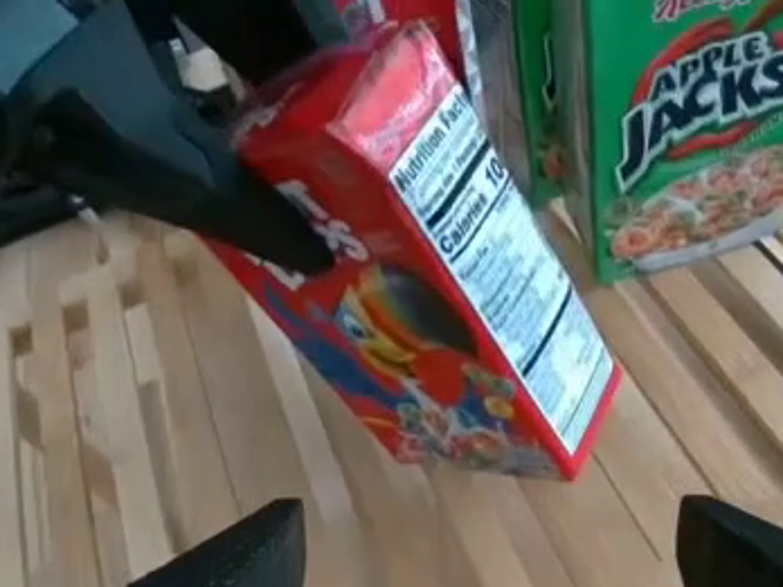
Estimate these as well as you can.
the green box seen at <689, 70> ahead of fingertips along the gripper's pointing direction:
0.136 m
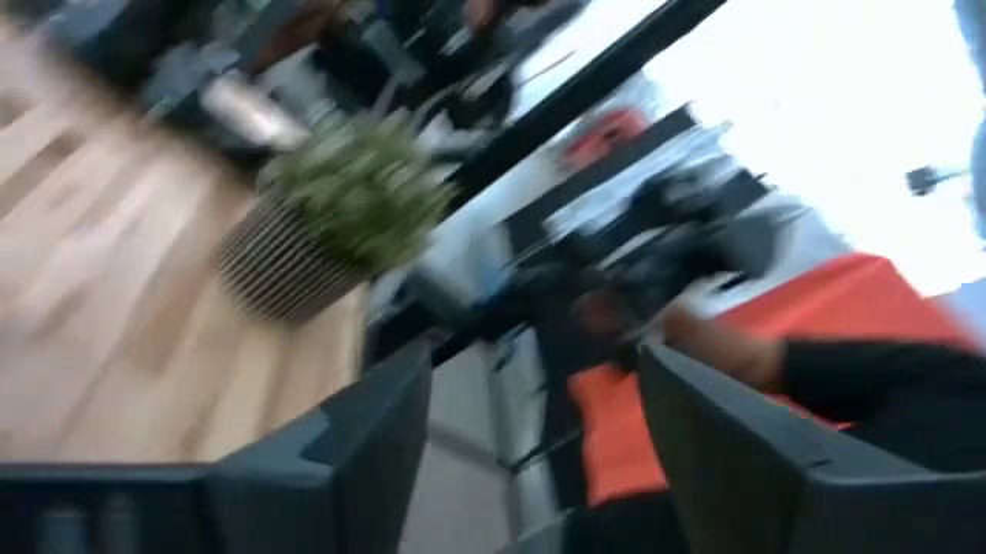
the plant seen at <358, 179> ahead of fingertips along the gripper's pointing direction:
0.351 m
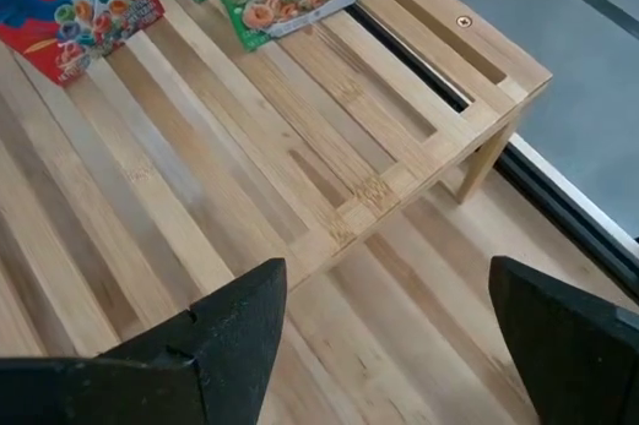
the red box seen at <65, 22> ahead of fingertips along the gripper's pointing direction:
0.119 m
